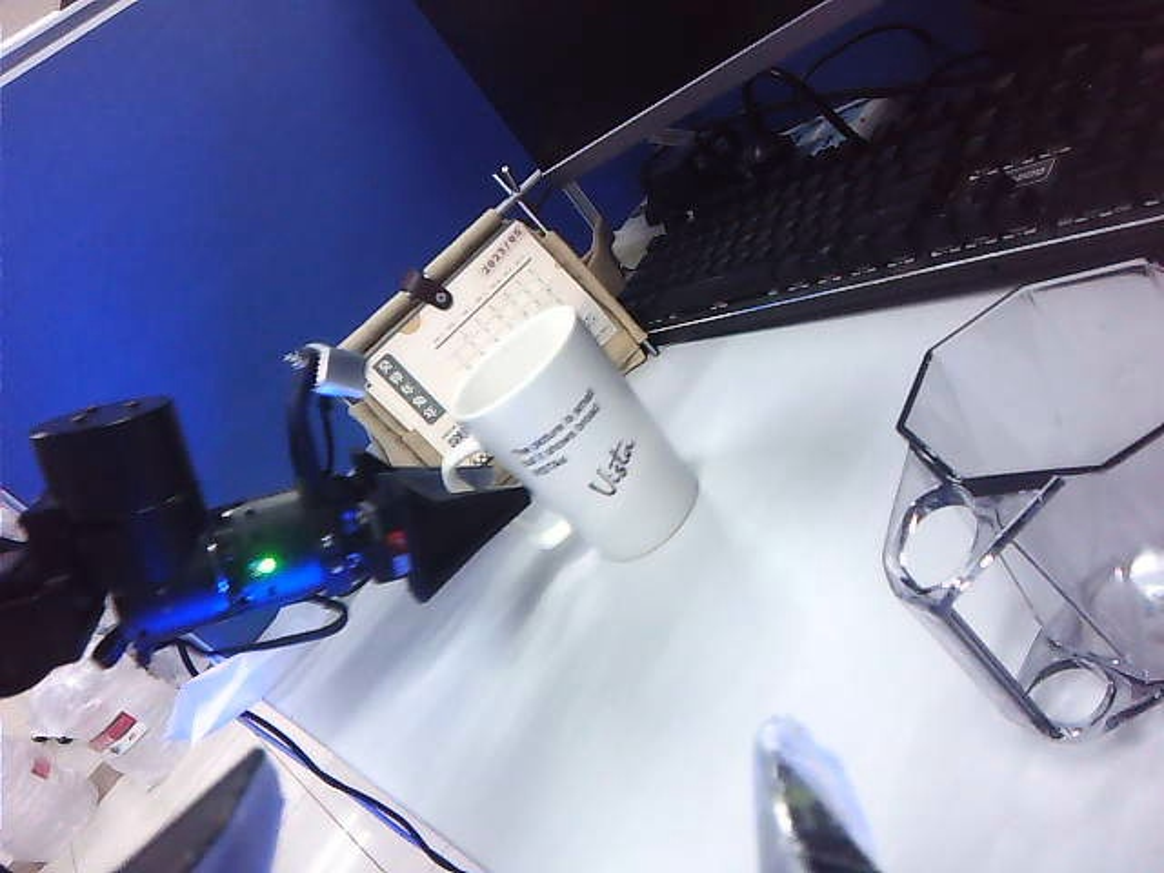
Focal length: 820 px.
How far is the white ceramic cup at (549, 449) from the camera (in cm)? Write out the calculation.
Real size: about 13.3 cm
Edge pixels: (482, 361), (632, 558)
Apparent size = sqrt((632 - 482)^2 + (558 - 361)^2) = 248 px
Distance = focal length * real size / apparent size = 820 * 13.3 / 248 = 44.0 cm
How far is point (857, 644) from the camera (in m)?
0.314
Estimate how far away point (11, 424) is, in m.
0.607
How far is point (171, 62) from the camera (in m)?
0.678
